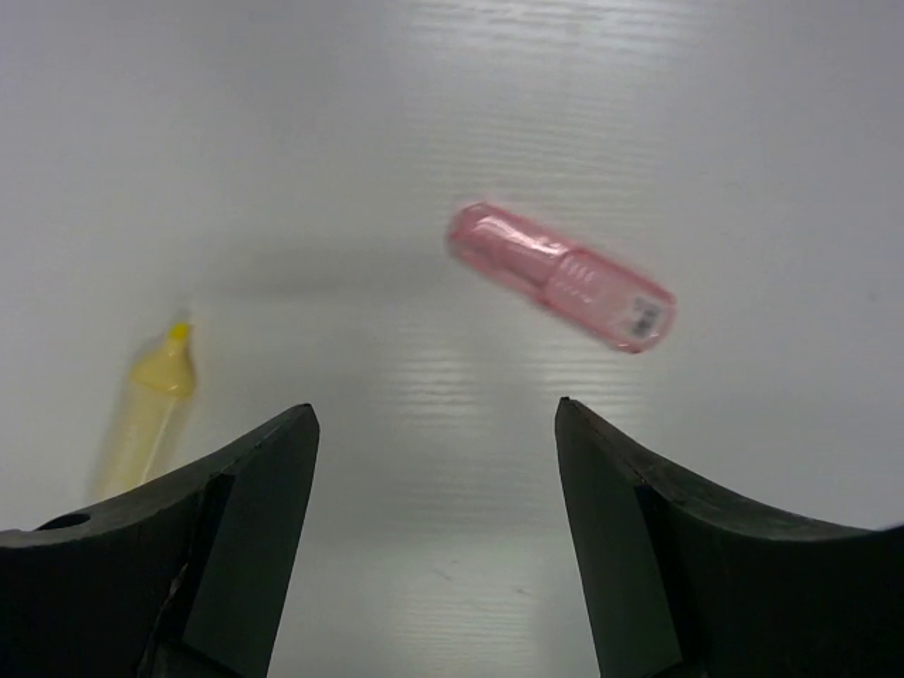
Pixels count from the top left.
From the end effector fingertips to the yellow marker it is 5 in.
